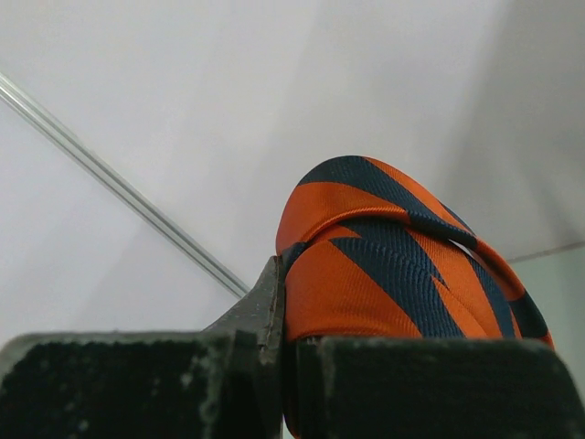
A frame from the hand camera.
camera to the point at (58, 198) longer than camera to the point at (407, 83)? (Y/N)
Y
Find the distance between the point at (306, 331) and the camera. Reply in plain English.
The depth is 3.2 in.
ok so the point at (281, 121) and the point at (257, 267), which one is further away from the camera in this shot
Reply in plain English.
Farther: the point at (257, 267)
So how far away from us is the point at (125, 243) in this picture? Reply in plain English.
It's roughly 34.4 in from the lens.
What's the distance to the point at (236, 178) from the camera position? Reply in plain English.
31.4 in or so.
